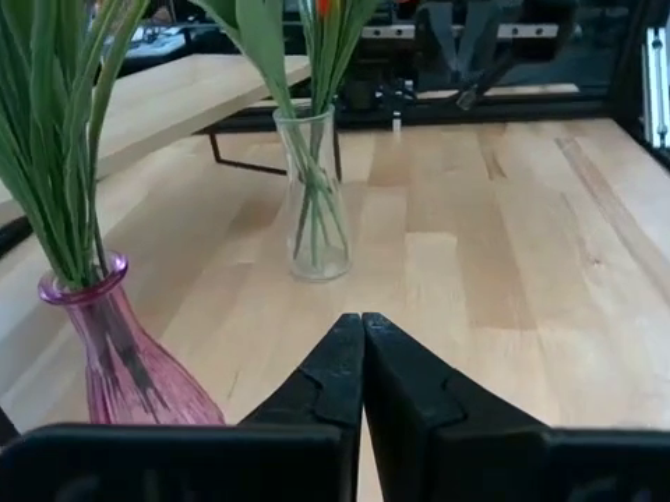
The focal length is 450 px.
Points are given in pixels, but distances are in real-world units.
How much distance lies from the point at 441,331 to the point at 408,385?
0.283 metres

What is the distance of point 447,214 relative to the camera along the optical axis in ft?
1.580

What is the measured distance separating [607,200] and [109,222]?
1.816 feet

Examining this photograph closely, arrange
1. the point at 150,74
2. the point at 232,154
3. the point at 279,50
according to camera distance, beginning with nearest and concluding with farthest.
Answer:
the point at 279,50 < the point at 150,74 < the point at 232,154

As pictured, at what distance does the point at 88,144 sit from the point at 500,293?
31.9 centimetres

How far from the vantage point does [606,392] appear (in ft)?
0.944

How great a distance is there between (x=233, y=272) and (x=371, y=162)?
0.895ft

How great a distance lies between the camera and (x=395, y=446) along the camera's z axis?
76 mm

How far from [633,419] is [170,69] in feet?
1.730

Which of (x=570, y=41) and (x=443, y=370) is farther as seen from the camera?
(x=570, y=41)

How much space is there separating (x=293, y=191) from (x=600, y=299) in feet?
0.840

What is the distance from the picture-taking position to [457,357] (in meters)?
0.319

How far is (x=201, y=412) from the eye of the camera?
233mm

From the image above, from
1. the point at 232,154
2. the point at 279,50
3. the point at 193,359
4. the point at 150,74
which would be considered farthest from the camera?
the point at 232,154

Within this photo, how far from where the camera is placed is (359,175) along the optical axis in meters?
0.578

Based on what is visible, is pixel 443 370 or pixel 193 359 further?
pixel 193 359

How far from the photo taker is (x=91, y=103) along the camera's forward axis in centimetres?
15.2

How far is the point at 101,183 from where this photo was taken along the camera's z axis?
2.047 feet

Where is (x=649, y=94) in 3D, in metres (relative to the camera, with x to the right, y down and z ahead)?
(0.397, -0.198, 0.592)

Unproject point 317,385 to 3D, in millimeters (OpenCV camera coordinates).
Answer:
(-3, 20, 68)

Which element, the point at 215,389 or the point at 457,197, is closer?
the point at 215,389

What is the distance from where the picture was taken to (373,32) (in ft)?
1.386

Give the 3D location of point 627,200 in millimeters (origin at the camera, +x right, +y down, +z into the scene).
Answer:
(300, -52, 479)
